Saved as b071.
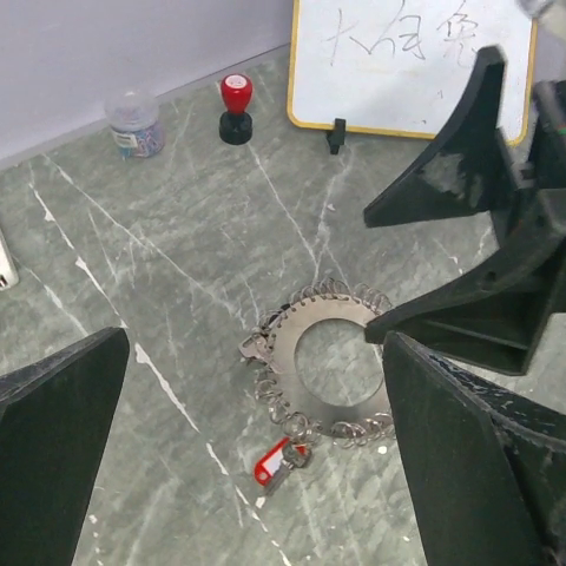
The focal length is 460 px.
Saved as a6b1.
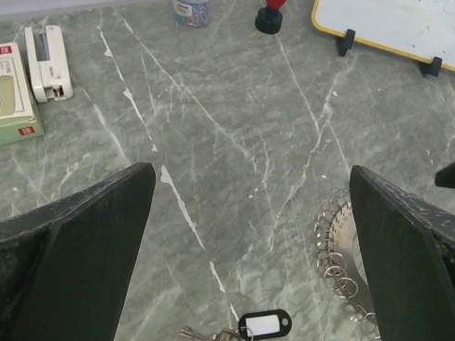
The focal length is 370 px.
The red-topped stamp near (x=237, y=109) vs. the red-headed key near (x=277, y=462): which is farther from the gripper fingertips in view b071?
The red-topped stamp.
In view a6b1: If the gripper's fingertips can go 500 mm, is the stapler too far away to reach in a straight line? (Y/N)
N.
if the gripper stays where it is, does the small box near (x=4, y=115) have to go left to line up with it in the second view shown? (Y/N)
N.
